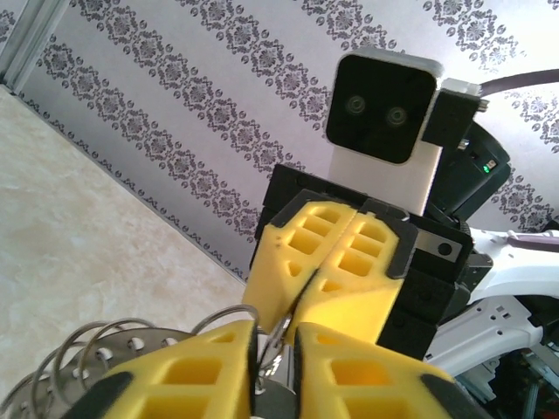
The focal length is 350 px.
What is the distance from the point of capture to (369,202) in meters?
0.156

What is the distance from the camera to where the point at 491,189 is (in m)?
0.230

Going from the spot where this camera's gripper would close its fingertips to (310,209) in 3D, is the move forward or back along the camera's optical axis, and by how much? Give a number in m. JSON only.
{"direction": "forward", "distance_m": 0.046}

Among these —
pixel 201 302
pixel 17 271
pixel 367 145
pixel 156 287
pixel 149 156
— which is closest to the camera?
pixel 367 145

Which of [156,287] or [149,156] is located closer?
[156,287]

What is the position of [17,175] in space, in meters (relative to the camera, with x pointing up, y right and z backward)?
(0.051, -0.352, -0.466)

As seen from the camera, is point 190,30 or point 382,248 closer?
point 382,248

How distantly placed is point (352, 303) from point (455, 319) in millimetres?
398

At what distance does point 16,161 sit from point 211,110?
0.328 metres

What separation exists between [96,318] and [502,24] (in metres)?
0.756

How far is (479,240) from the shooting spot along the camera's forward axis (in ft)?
1.030

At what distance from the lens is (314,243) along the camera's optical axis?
123 millimetres

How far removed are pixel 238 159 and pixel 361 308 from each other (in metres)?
0.603

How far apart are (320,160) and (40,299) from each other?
500mm

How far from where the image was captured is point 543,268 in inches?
12.52

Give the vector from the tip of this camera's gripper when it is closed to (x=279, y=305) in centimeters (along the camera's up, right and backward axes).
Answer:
(0.7, 0.1, -0.7)

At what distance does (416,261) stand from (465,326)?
1.063ft

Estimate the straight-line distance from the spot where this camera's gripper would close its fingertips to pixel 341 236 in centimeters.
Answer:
4.9

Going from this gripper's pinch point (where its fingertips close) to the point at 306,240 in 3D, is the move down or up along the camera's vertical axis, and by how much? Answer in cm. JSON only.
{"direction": "up", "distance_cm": 2.4}

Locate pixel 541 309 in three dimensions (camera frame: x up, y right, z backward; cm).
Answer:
(-11.0, 30.5, -38.6)

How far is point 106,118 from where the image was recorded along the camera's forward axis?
67.9 cm

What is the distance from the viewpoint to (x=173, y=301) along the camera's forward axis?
0.503 metres

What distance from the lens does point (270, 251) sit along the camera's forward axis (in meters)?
0.116

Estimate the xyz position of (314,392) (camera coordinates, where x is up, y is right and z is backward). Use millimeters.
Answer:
(-31, 7, -60)

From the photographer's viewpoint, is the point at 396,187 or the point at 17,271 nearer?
the point at 396,187

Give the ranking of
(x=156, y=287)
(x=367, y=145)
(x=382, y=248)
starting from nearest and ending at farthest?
(x=382, y=248), (x=367, y=145), (x=156, y=287)

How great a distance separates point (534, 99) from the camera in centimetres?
60.8
